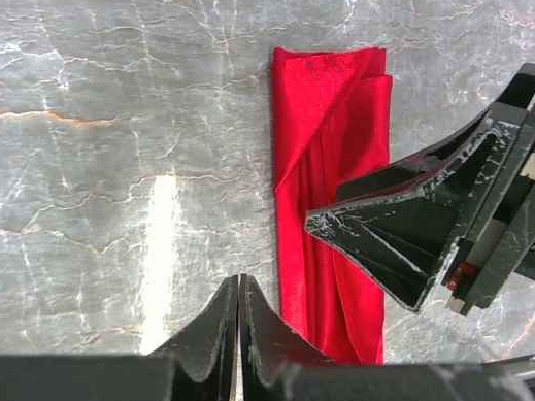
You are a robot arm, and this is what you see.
What's the fingertip-to-target distance if the target is the red cloth at [332, 96]? Report lengths in inches.
about 6.0 in
